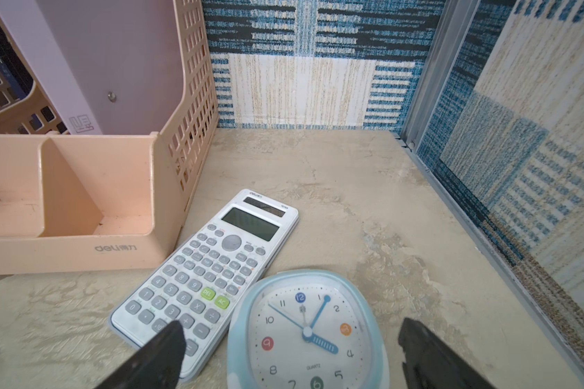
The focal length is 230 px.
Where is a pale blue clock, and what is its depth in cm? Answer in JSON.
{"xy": [307, 355], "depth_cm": 14.8}
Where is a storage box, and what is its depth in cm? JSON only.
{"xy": [79, 202], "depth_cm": 22.0}
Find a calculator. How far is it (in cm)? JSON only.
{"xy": [192, 291], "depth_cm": 19.1}
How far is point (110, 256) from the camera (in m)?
0.200
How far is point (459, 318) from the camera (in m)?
0.207
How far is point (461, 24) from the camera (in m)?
0.358
